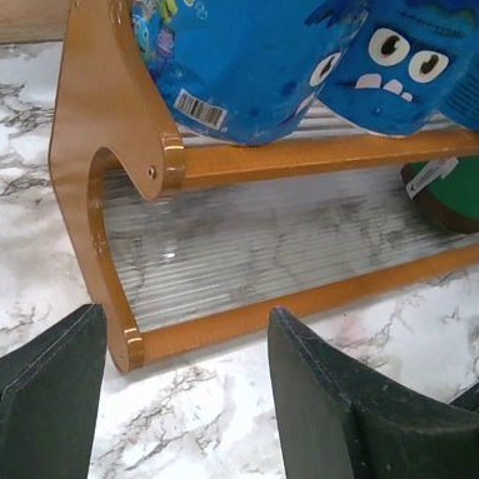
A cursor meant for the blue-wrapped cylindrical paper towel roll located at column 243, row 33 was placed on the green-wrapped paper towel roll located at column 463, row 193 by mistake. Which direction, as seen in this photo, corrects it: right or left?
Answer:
Left
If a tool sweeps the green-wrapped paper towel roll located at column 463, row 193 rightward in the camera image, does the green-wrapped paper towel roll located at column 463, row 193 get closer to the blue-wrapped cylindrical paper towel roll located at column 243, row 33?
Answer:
No
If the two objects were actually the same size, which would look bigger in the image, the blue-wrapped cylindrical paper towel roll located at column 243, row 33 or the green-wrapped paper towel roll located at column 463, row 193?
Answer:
The blue-wrapped cylindrical paper towel roll
